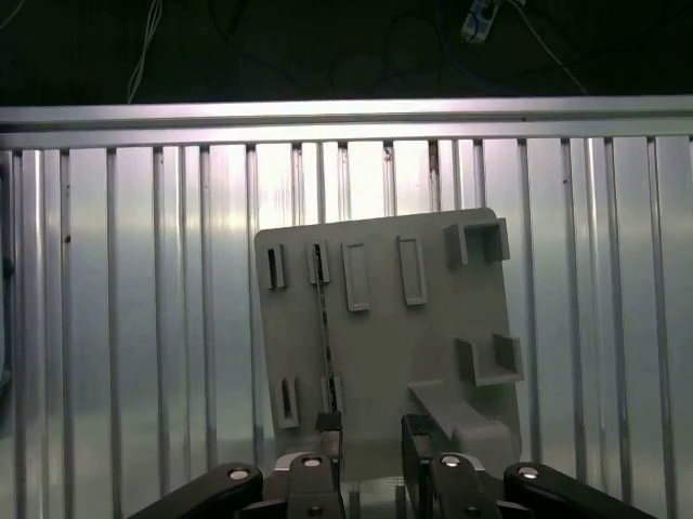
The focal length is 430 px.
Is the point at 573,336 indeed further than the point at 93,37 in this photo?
No

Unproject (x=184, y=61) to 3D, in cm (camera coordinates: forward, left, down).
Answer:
(118.4, 44.5, -57.1)

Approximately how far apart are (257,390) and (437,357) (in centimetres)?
15.5

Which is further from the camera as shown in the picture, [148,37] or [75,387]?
[148,37]

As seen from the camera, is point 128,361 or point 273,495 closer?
point 273,495

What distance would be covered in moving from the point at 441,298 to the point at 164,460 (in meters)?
0.269

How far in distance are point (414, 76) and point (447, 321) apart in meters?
1.025

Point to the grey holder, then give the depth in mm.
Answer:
(433,323), 360 mm

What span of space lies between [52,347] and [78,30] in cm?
121.2

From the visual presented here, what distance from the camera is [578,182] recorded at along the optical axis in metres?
0.378

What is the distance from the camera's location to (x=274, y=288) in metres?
0.358

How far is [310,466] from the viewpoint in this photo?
0.109 m

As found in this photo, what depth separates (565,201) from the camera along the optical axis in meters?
0.380

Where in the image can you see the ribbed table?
(142,323)

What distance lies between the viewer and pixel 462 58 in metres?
1.208

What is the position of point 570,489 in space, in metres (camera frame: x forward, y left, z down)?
(0.100, -0.053, 0.053)

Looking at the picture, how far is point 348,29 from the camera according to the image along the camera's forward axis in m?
1.196

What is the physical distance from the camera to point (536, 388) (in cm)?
37.0

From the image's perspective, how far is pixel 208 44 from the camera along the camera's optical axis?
3.896ft
